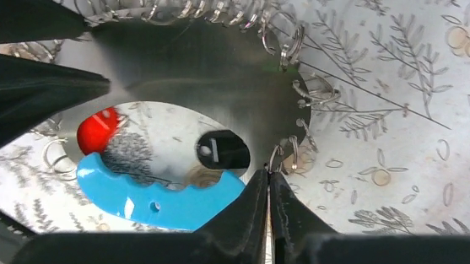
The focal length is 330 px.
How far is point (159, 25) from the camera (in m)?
0.18
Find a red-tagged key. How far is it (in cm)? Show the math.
Position in the image: (97, 130)
Edge pixels: (87, 119), (109, 140)
Span in the image = √((109 − 87)² + (140 − 119)²) = 30 px
Actual span ≈ 1.8 cm
Depth = focal length × actual span ÷ span in the image = 330 × 1.8 ÷ 30 = 19.8 cm
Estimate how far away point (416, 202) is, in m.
0.18
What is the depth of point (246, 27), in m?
0.17
